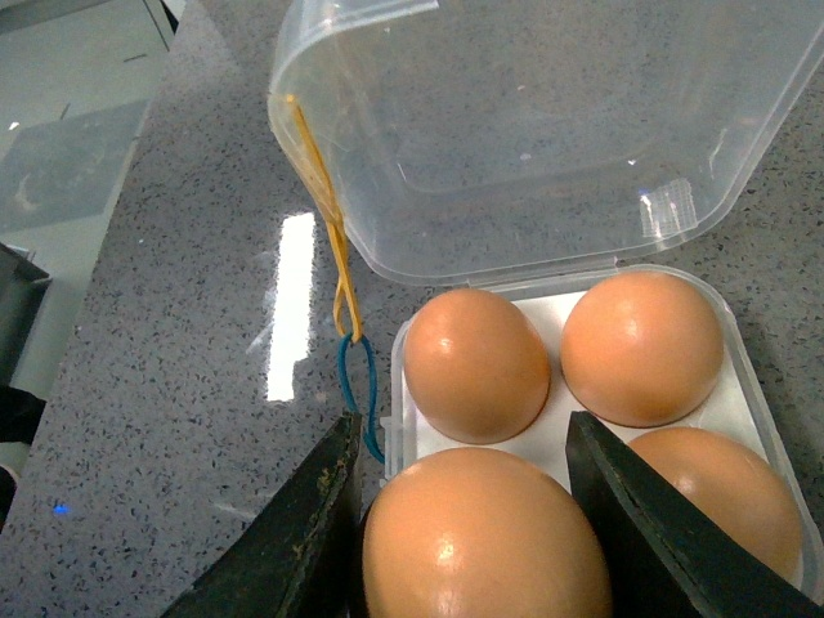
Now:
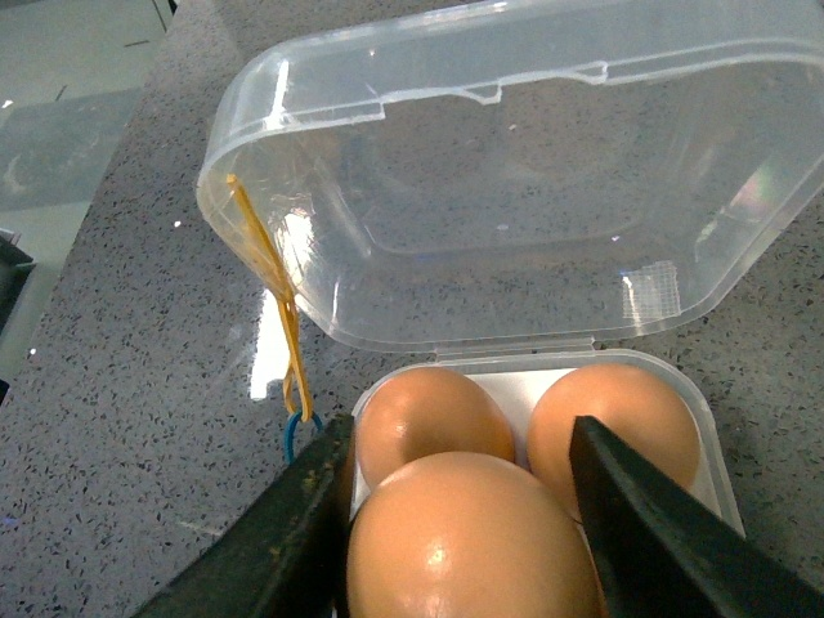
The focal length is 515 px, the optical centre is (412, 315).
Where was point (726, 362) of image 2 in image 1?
[743, 283]
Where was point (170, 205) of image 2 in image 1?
[197, 186]
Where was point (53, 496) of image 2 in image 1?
[112, 453]
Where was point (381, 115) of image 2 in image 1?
[435, 3]
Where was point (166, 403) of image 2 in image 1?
[211, 363]
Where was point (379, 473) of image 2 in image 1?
[427, 382]
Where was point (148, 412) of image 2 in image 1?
[195, 373]
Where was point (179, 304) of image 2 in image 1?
[214, 274]
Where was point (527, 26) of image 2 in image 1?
out of view
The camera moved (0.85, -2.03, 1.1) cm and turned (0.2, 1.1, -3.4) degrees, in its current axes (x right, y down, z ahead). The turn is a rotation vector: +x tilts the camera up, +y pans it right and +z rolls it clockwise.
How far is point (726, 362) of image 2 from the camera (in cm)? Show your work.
Match in image 1: (743, 283)
Lens distortion: small
With the camera's turn undone = (743, 283) rotated by (-0.2, -1.1, 3.4) degrees = (730, 304)
Shift in y = 304 - 362 = -58 px
Pixels from centre = 304 - 315 = -11 px
Depth = (focal length · move down - pixels from centre · move ahead) / shift = (515 · (-2.03) - (-11) · 1.1) / (-58) = (-1045.45 - (-12.1)) / (-58) = -1033.35 / (-58) = 17.8 cm
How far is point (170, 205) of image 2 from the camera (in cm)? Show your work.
Match in image 1: (197, 186)
Lens distortion: small
With the camera's turn undone = (197, 186) rotated by (-0.2, -1.1, 3.4) degrees = (194, 174)
Shift in y = 174 - 205 = -31 px
Pixels from centre = 174 - 315 = -141 px
Depth = (focal length · move down - pixels from centre · move ahead) / shift = (515 · (-2.03) - (-141) · 1.1) / (-31) = (-1045.45 - (-155.1)) / (-31) = -890.35 / (-31) = 28.7 cm
